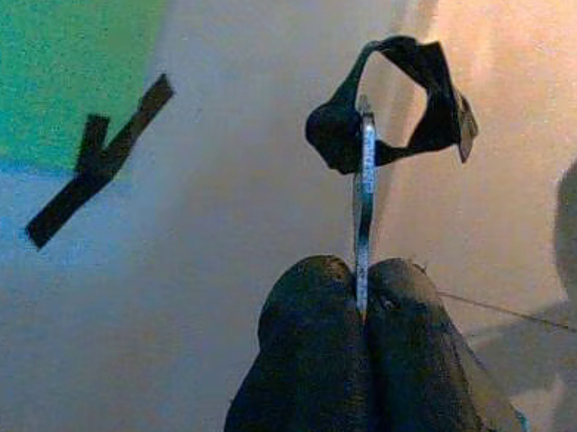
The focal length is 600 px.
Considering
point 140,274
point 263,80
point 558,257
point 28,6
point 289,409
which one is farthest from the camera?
point 558,257

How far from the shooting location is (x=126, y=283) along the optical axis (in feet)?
1.26

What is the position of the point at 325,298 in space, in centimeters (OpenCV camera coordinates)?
(0.5, 1.2, 8.5)

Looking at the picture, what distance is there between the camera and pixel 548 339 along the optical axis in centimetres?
73.0

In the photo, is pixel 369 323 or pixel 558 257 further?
pixel 558 257

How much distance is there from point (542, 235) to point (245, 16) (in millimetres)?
486

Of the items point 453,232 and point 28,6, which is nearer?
point 28,6

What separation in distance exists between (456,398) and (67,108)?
282mm

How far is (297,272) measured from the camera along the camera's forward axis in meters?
0.10

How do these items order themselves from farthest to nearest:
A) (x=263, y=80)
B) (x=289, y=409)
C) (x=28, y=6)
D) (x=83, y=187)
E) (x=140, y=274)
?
(x=263, y=80), (x=140, y=274), (x=83, y=187), (x=28, y=6), (x=289, y=409)

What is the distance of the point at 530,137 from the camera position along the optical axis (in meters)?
0.75

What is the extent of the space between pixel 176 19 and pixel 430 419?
346mm

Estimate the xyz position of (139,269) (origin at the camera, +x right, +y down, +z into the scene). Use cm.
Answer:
(-9.7, 3.5, 39.2)

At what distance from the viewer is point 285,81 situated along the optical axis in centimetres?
51.5

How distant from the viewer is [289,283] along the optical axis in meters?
0.09

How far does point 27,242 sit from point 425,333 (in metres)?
0.27

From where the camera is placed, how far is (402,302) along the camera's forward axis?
0.263 feet

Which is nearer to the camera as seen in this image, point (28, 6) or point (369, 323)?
point (369, 323)

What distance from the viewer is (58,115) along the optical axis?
0.986ft

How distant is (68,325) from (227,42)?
0.713 feet

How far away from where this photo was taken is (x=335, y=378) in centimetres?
6.8

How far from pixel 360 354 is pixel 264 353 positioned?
0.01 m

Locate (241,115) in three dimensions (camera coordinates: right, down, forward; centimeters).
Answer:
(-3.6, -7.6, 46.5)
